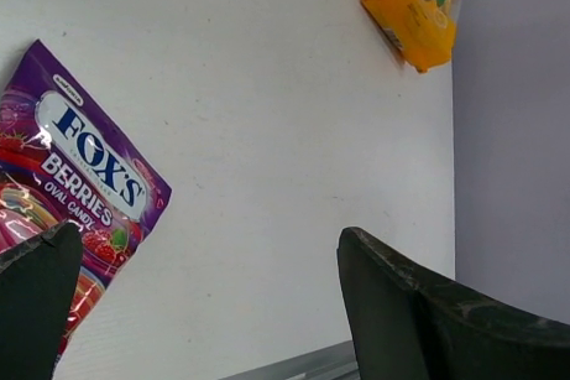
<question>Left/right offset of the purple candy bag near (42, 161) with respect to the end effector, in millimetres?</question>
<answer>92mm to the left</answer>
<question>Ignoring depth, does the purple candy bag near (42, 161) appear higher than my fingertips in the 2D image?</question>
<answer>yes</answer>
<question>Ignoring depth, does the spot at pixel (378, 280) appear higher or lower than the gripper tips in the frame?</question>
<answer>lower</answer>
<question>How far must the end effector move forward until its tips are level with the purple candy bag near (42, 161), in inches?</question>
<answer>3.5in</answer>
